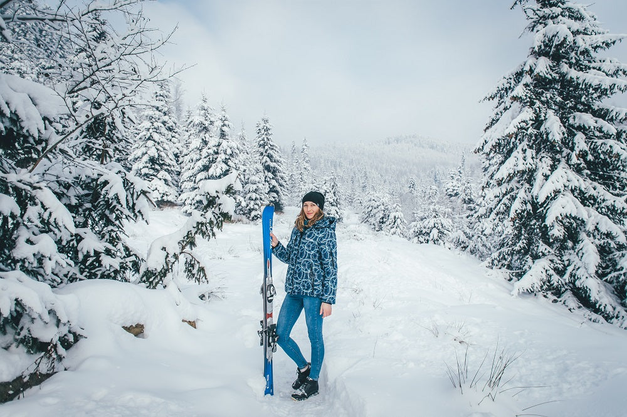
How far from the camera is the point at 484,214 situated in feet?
54.1

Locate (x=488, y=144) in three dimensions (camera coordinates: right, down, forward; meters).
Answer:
(6.03, -2.20, 9.38)

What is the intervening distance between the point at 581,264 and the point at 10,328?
39.7ft

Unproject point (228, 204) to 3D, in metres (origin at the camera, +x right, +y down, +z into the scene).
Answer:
(-1.27, -0.06, 4.07)

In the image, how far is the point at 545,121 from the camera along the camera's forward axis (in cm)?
868

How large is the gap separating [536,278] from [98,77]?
1105 centimetres

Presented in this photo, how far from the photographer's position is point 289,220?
32.4 meters

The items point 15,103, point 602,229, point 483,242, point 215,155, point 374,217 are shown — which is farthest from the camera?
point 374,217

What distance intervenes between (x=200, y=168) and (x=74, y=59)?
71.2ft

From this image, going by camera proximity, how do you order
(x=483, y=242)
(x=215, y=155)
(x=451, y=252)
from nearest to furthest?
(x=451, y=252)
(x=483, y=242)
(x=215, y=155)

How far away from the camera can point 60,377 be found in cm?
243

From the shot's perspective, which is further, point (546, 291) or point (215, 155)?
point (215, 155)

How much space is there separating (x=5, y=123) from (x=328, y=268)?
3.42 metres

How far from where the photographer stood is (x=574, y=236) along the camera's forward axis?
8.62 metres

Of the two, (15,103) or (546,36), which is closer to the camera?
(15,103)

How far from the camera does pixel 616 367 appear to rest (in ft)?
8.95

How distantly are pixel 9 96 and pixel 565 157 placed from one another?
491 inches

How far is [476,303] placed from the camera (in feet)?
22.4

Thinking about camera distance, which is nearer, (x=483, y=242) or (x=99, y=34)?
(x=99, y=34)

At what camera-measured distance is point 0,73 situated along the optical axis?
2406mm

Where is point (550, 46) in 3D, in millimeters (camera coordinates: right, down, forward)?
(7612, -5199, 8711)

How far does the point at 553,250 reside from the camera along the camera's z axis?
28.4ft

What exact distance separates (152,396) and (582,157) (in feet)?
40.1
